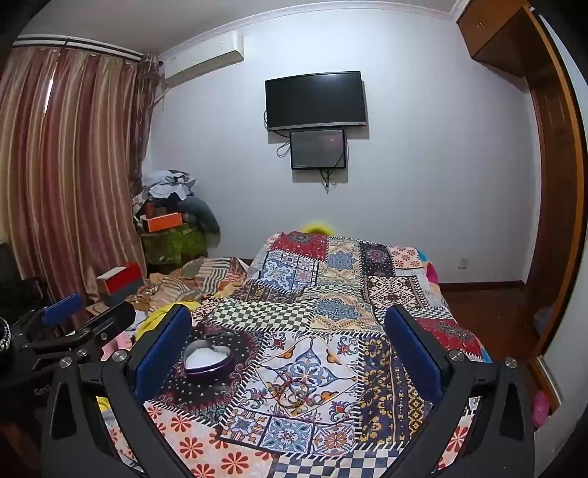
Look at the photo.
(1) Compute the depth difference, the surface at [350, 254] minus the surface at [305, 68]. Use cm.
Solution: Around -44cm
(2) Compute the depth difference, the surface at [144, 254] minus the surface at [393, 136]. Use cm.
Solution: Around 34cm
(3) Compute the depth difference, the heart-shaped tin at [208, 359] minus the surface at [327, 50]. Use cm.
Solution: Around -90cm
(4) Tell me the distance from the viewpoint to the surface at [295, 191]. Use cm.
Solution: Around 171cm
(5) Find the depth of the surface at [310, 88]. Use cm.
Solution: Around 137cm
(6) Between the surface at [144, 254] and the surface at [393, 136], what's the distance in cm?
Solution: Around 222cm
